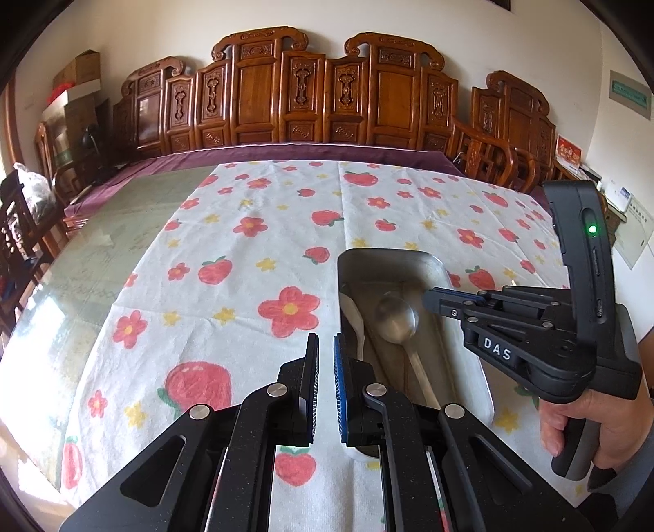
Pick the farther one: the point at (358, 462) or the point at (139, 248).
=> the point at (139, 248)
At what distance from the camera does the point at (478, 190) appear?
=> approx. 0.566 meters
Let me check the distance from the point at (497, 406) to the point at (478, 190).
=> approx. 0.577 meters
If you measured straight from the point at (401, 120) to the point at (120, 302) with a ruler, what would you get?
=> approx. 1.316 meters
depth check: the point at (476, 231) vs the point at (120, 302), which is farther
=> the point at (476, 231)
